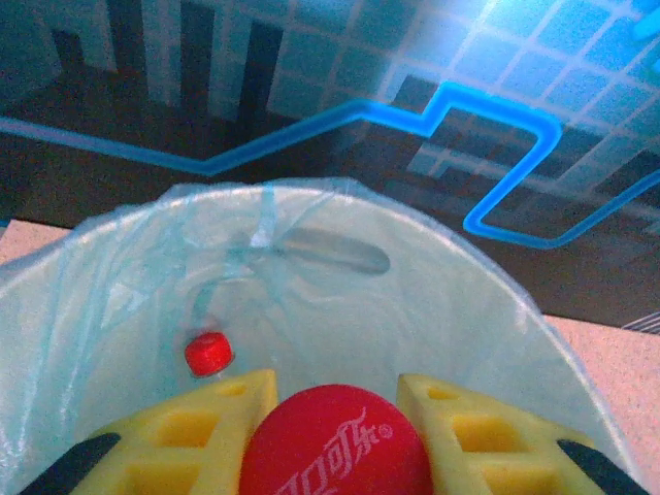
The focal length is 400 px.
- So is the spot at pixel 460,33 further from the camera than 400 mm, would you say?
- no
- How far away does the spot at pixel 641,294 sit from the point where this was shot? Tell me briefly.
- 535 mm, roughly.
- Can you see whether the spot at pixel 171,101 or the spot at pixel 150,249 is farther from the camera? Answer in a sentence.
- It would be the spot at pixel 171,101.
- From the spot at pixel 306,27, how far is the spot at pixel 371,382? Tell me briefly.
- 240 mm
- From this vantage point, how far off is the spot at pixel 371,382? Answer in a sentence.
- That's 282 mm.
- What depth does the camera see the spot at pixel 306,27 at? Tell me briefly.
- Depth: 252 mm.
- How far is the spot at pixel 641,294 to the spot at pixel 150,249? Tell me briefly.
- approx 622 mm
